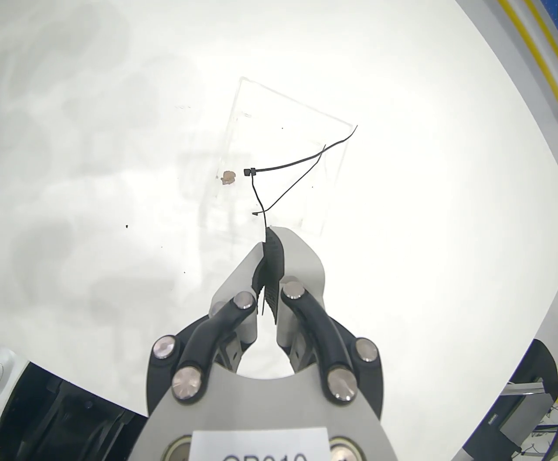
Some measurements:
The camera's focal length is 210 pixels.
Q1. please estimate depth for point 296,173
[inches]
A1. 8.3 inches

Q2. From the camera, how far is point 452,227 (inches)?
A2. 10.4 inches

Q3. What's the range from the camera to point 326,11 (inches)?
A3. 8.1 inches

Q4. Distance of point 361,183 from the lens (inches)?
A4. 9.0 inches

Q5. Length of the straight line joining point 361,183 and point 452,227 (inches)?
A5. 6.0 inches

Q6. Where along the depth axis is point 485,395, counting from the camera (inches)?
A6. 11.9 inches

Q7. Is the gap between the camera and point 355,313 smaller than 6 inches? Yes or no?
A7. no

